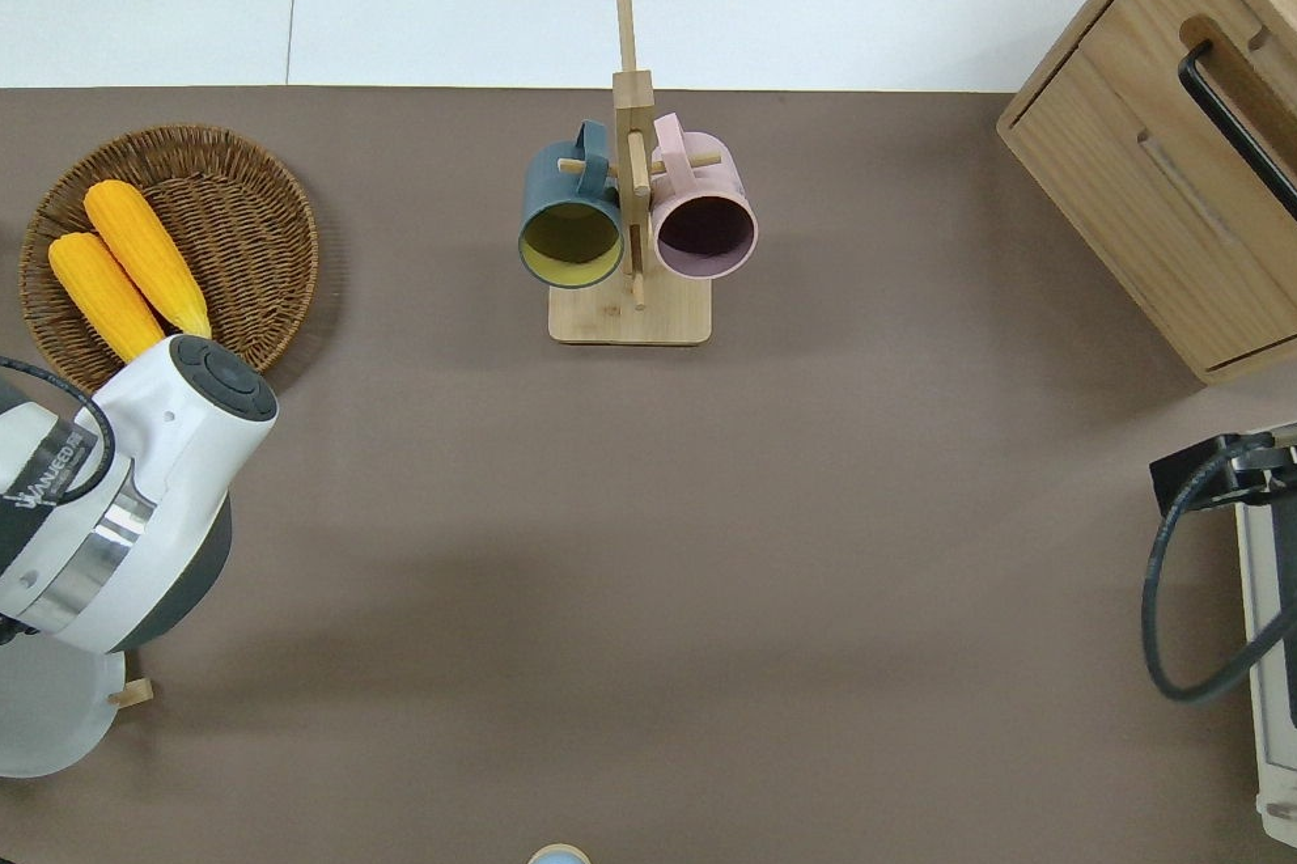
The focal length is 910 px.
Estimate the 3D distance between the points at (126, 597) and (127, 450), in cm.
9.1
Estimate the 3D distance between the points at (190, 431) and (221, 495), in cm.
4.3
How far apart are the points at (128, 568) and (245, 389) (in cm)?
12.0
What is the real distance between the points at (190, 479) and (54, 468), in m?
0.063
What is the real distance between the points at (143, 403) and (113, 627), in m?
0.121
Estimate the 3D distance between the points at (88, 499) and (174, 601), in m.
0.067
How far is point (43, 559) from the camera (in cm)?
43.2
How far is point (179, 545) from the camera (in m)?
0.470
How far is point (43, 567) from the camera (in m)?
0.433
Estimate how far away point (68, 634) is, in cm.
45.7
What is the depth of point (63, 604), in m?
0.442
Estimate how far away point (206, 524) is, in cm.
49.0
